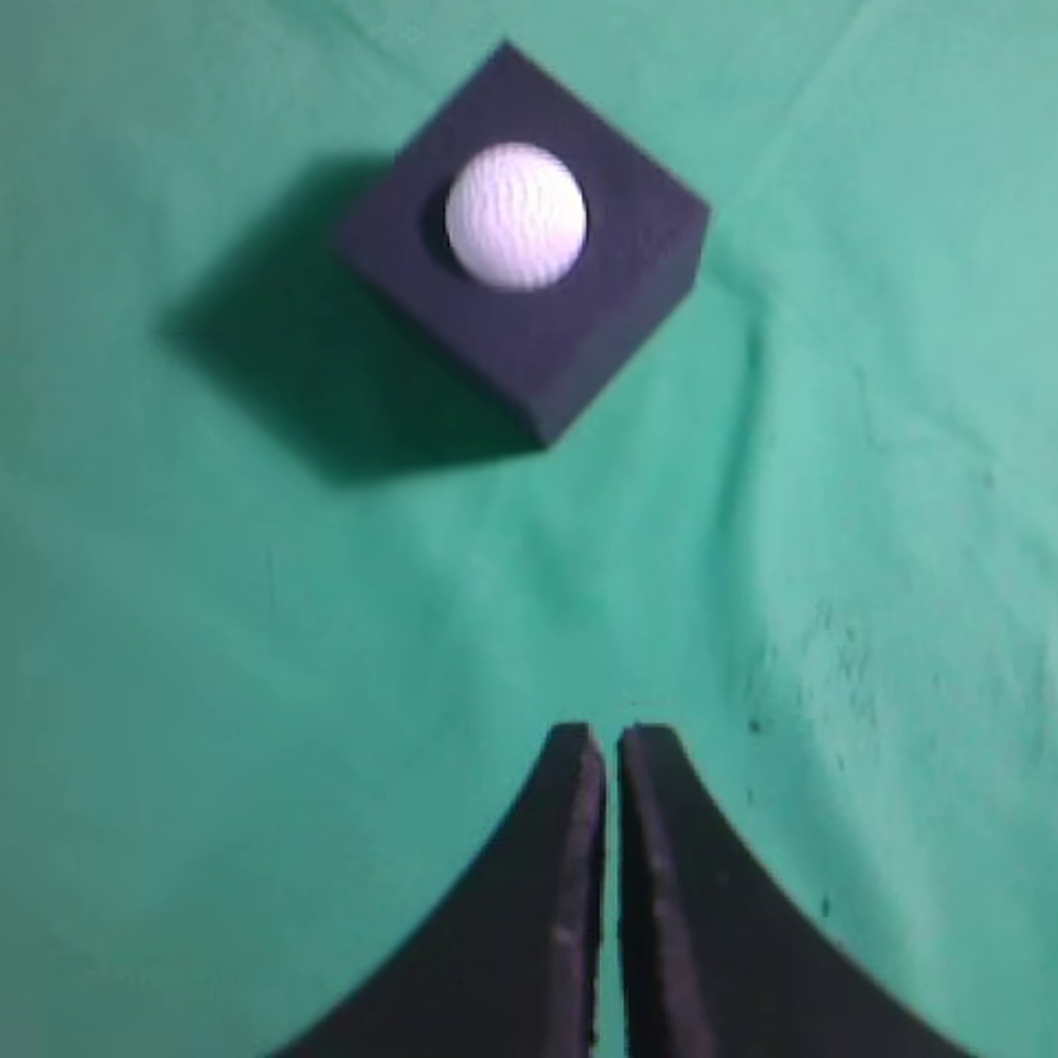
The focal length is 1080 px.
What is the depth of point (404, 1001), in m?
0.068
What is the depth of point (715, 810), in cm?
9.5
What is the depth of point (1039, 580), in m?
0.382
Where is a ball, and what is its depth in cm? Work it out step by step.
Position in the image: (516, 214)
Edges: (515, 142), (515, 292)
Size in pixels = 292 - 142 = 150 px
Actual size ≈ 4.3 cm
Distance = focal length * actual size / size in pixels = 1080 * 4.3 / 150 = 31.0 cm
